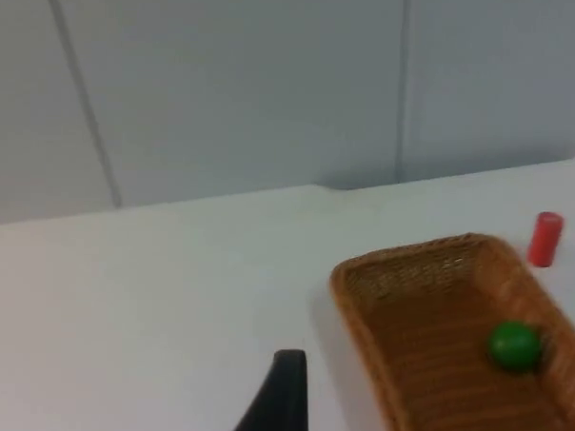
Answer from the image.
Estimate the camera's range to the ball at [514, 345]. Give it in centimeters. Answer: Maybe 52.8 cm.
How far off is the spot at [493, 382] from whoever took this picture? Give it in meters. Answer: Depth: 0.536 m.
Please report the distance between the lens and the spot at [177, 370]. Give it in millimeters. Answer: About 575 mm.
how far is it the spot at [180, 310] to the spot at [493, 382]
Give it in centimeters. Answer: Roughly 33.0 cm.
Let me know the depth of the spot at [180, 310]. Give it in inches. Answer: It's 25.4 in away.
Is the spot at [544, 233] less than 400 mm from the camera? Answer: nope
